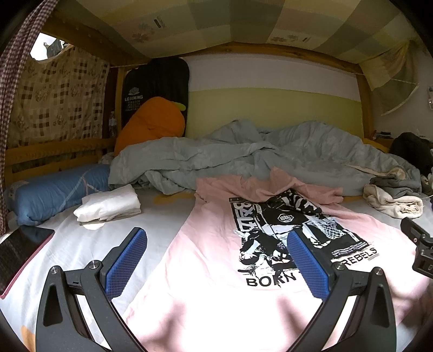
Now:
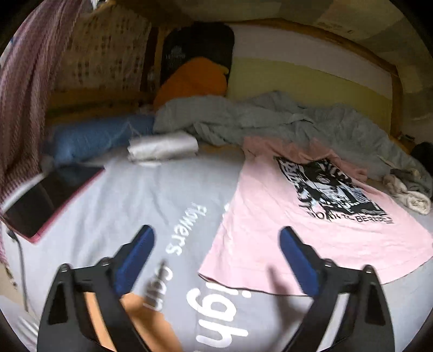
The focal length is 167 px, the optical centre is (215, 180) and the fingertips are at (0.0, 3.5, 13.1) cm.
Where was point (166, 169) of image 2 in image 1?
[105, 232]
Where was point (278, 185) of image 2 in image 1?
[217, 243]
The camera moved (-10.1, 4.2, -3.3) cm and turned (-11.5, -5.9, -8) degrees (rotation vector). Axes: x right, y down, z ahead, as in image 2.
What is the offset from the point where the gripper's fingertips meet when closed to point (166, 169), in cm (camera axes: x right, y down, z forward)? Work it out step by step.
Same point in image 1: (105, 232)
Lens distortion: too large to triangulate
Estimated depth ~ 34.1 cm
Right of the camera ~ -10.5 cm
Down from the camera ~ -2.3 cm
From the fingertips = (right, down, depth) - fingertips = (-10.5, -2.3, 34.1) - (0.0, 3.5, 13.1) = (-10.5, -5.8, 21.0) cm
If I closed now, would that point be between the fingertips? no
